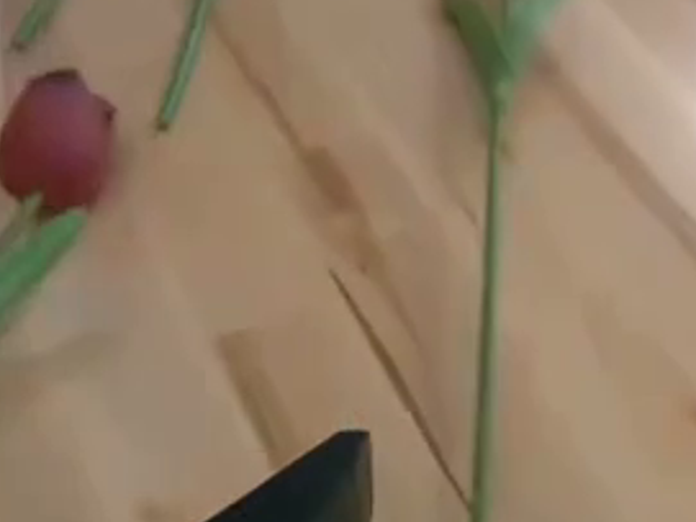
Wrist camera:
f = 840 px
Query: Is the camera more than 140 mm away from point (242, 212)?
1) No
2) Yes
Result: 2) Yes
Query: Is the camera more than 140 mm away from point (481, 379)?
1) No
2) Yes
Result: 2) Yes
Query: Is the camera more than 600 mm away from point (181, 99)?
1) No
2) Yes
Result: 1) No
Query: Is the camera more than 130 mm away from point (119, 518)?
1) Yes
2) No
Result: 1) Yes
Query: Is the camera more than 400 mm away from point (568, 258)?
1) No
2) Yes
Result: 1) No
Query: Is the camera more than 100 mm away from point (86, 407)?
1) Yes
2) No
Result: 1) Yes
